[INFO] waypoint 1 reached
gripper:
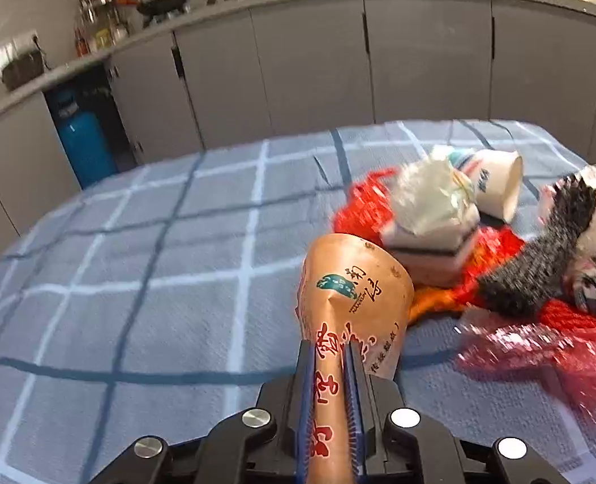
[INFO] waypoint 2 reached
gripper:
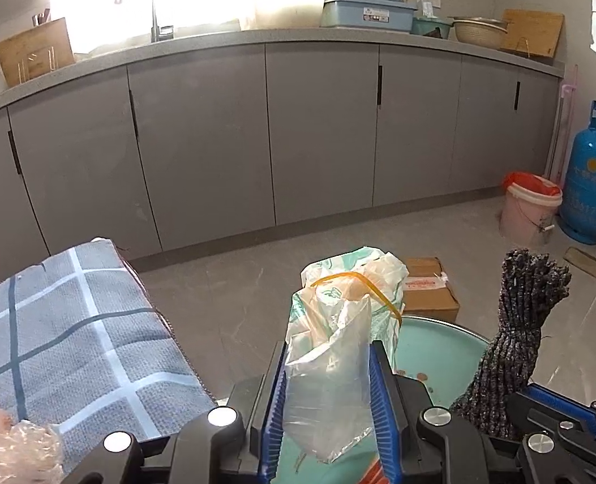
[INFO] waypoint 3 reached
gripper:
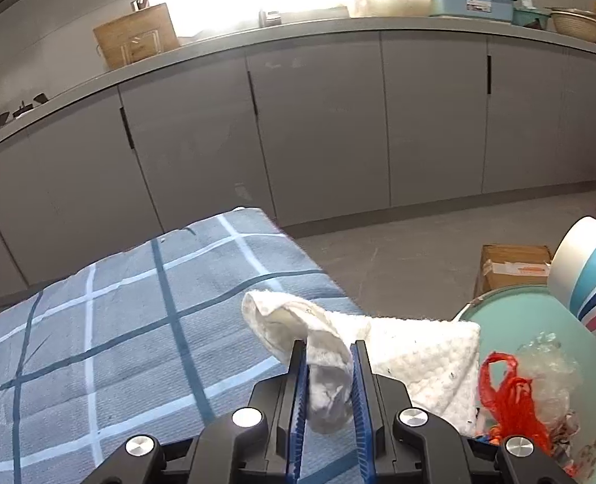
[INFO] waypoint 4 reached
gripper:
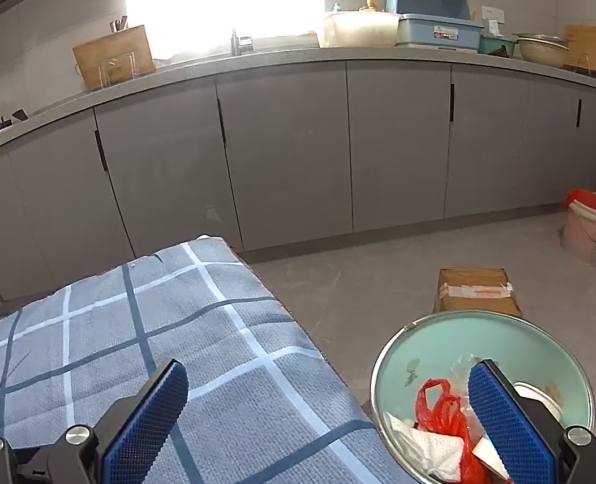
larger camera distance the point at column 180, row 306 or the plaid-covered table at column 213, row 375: the point at column 180, row 306
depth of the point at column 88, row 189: 1088 millimeters
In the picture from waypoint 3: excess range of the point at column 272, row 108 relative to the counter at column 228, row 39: 144 millimeters
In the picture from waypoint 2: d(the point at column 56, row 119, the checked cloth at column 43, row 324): 856 millimeters
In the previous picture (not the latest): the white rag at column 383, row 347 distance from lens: 124 millimeters
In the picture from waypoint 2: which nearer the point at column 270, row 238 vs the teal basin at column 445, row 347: the teal basin at column 445, row 347
